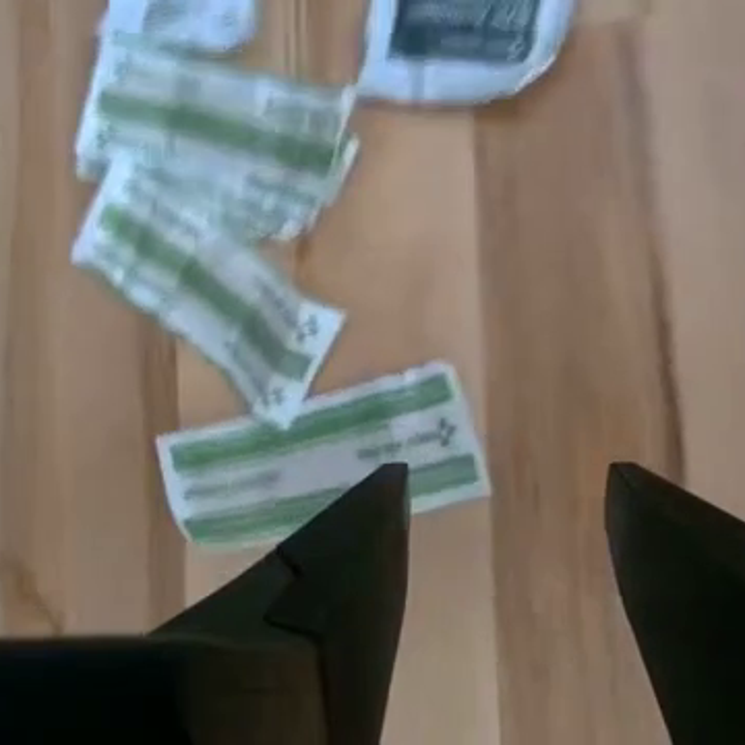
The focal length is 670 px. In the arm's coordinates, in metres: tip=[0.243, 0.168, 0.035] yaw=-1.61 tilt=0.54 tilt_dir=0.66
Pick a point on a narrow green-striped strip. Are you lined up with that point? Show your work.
Narrow green-striped strip: pixel (361, 414)
Where the gripper would land: (573, 463)
Gap right in the image ≈ -0.050 m
Gap up in the image ≈ 0.011 m
Image right, in the arm's axes = (cos(yaw), sin(yaw)) = (cos(-1.61), sin(-1.61)) = (-0.039, -0.999)
Image up, in the arm's axes = (-sin(yaw), cos(yaw)) = (0.999, -0.039)
Move = gap right * image right + gap up * image up = -0.050 * (-0.039, -0.999) + 0.011 * (0.999, -0.039) = (0.013, 0.050) m
New position = tip + move = (0.243, 0.168) + (0.013, 0.050) = (0.256, 0.218) m
Length of the move = sqrt(0.013^2 + 0.050^2) = 0.052 m
Lined up (within 0.02 m)? 0.052 >= 0.02, so no
